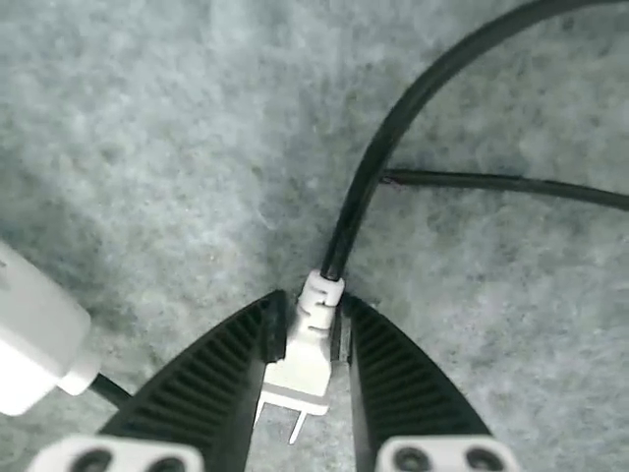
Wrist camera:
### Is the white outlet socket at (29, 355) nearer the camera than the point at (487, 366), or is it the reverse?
the white outlet socket at (29, 355)

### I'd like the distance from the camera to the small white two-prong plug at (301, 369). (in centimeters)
approximately 11.7 cm

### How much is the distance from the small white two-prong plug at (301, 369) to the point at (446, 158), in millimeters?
approximately 65 mm

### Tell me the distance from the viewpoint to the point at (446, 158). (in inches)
approximately 3.9 in

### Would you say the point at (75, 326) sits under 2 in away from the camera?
no

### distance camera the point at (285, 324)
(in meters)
approximately 0.112 m

